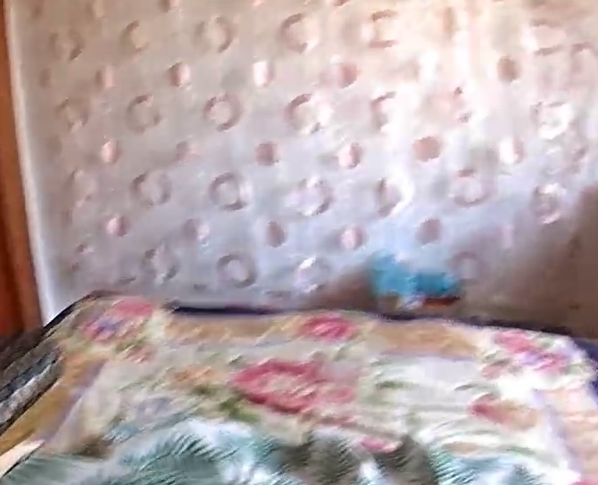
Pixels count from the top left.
How much distance separates the camera from the spot at x=195, y=271? Round it. Reply in plain English.
Answer:
Roughly 219 centimetres.
The spot at x=399, y=92 is less than 400 centimetres from camera, true? Return a boolean.
Answer:
true
Next: the spot at x=32, y=31 or the spot at x=278, y=386, which is closer to the camera? Reply in plain English.
Answer:
That would be the spot at x=278, y=386.
How far is the spot at x=278, y=386 to the spot at x=283, y=35? Round it. Reply in plain English.
Answer:
Looks like 140 centimetres.
Who is nearer to the camera, the spot at x=585, y=413 or the spot at x=283, y=35? Reply in plain English.
Answer:
Going with the spot at x=585, y=413.
Checking: how far is the spot at x=188, y=392 from my camera right now? Round it. Reply in plain English.
Answer:
Its depth is about 104 centimetres.
If I drew a straight line from the spot at x=399, y=92 to the spot at x=585, y=413, how long would it be? Round it. Reply in plain English.
Answer:
Around 131 centimetres, point to point.
Between the spot at x=195, y=271 and the spot at x=32, y=31, what's the distance? Round it. Reply in plain English.
Answer:
My estimate is 128 centimetres.
